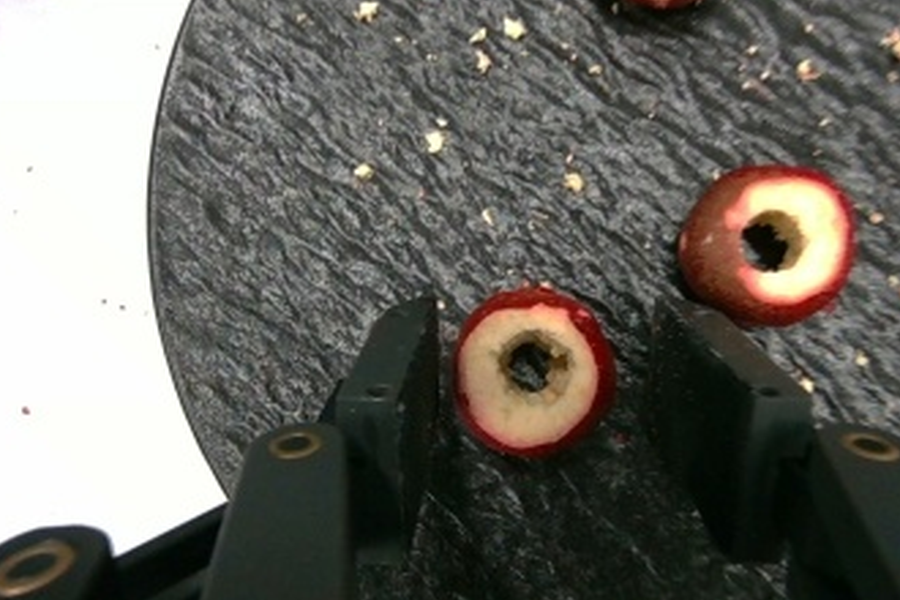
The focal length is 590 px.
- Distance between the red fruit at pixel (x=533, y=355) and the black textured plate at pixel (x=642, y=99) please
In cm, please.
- 5.9 cm
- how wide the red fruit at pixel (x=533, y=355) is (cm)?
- 2.7 cm
